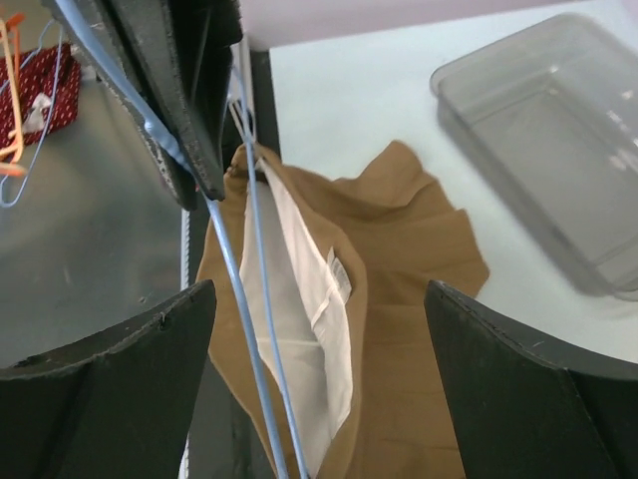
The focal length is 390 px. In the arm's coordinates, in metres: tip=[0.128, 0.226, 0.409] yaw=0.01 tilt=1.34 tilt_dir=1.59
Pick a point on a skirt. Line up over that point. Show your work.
Skirt: at (399, 300)
Where the gripper would land: (337, 387)
Offset right in the picture ≈ 0.084 m
Offset up in the picture ≈ 0.106 m
Picture right, in the arm's axes = (cos(yaw), sin(yaw)) = (cos(0.01), sin(0.01)) = (1.000, 0.010)
Picture up, in the arm's axes = (-sin(yaw), cos(yaw)) = (-0.010, 1.000)
Move = offset right × picture right + offset up × picture up = 0.084 × (1.000, 0.010) + 0.106 × (-0.010, 1.000) = (0.083, 0.107) m
Goal = tip + move = (0.128, 0.226) + (0.083, 0.107) = (0.211, 0.333) m
Distance to move = √(0.083² + 0.107²) = 0.135 m
Lined up before the move (within 0.02 m)? 0.135 ≥ 0.02, so no
